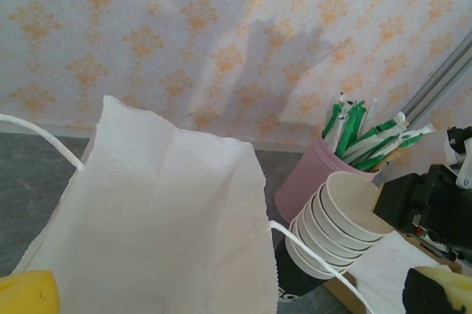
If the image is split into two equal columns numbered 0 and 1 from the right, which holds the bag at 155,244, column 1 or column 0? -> column 1
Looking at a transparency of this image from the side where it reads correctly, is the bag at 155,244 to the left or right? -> left
